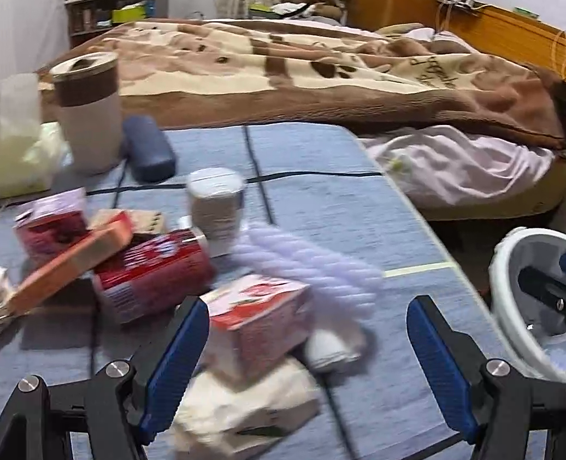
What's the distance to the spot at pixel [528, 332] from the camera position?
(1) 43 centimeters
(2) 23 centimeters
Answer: (2)
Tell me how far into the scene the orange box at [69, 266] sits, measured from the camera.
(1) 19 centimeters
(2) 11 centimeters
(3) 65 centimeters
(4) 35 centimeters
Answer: (1)
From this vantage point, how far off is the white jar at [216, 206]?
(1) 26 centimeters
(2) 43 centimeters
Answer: (1)
